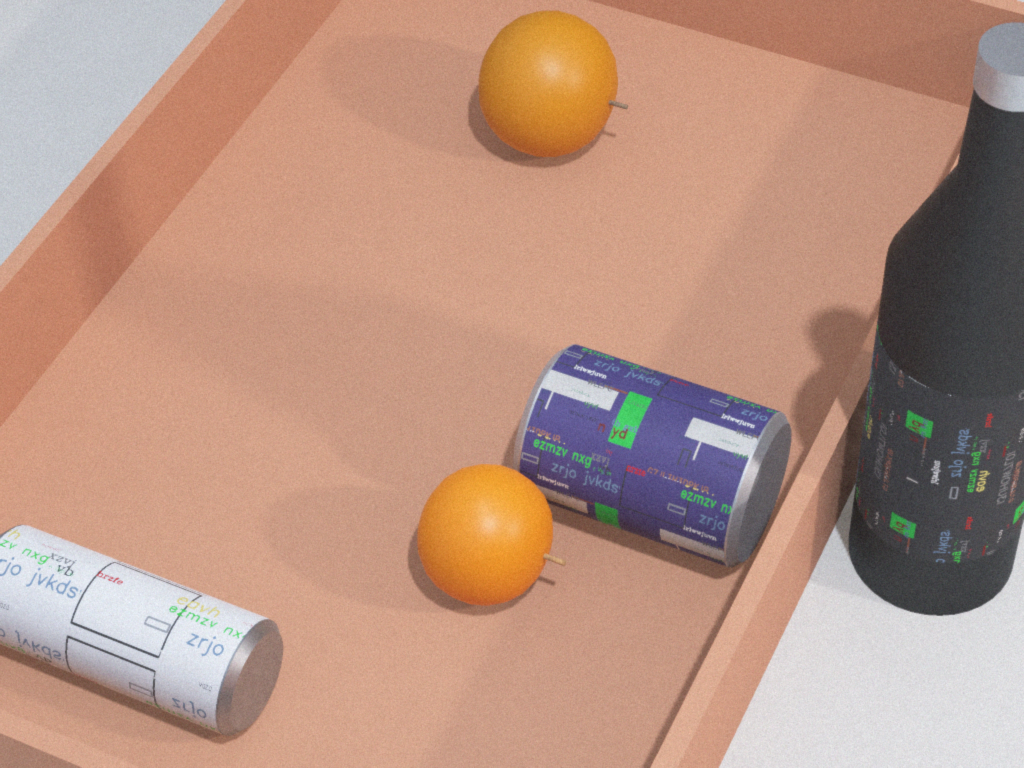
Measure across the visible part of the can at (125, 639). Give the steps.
Physical span: about 5.2 cm
Opposite edges: (107, 687), (151, 573)
Apparent span = sqrt((151 - 107)^2 + (687 - 573)^2) = 122 px
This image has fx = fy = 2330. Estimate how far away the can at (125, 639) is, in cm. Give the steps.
Depth = focal length * physical span / apparent span = 2330 * 5.2 / 122 = 99.3 cm
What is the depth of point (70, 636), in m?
1.000
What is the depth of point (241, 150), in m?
1.260
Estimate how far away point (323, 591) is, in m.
1.064
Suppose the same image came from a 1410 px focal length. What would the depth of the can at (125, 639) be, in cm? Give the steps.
Depth = focal length * physical span / apparent span = 1410 * 5.2 / 122 = 60.1 cm
